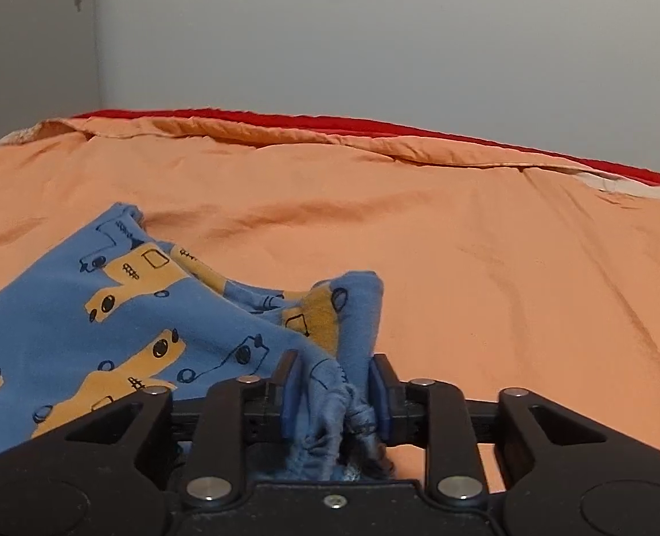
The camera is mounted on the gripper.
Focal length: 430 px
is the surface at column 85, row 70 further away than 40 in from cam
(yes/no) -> yes
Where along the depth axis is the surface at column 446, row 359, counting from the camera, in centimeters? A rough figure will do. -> That's 21 cm.
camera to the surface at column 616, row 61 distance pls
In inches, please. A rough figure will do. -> About 43 in from the camera.
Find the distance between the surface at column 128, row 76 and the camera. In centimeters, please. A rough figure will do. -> It's about 144 cm away.
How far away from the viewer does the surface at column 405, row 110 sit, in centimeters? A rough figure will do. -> The surface at column 405, row 110 sits about 135 cm away.
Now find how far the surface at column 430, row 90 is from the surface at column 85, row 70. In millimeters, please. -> Around 1336 mm.
